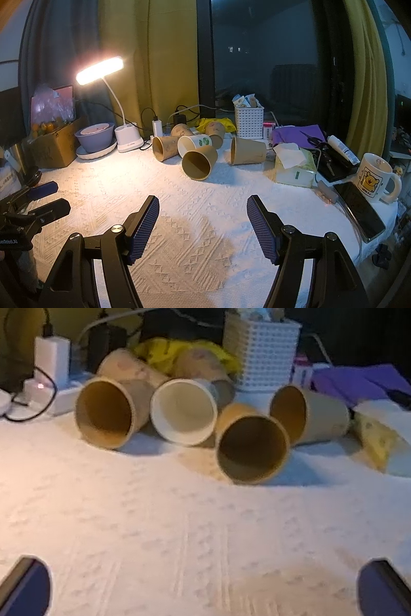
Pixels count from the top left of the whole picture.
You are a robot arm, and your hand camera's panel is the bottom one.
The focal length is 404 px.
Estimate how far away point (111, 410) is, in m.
0.437
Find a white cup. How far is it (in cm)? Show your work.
Pixel: (185, 411)
Edge pixels: (184, 379), (184, 445)
Size in pixels = 445 - 379 = 66 px
Real size ≈ 7.3 cm
Distance = focal length · real size / size in pixels = 404 · 7.3 / 66 = 44.7 cm
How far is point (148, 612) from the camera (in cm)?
23.1
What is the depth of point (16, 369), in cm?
48.7
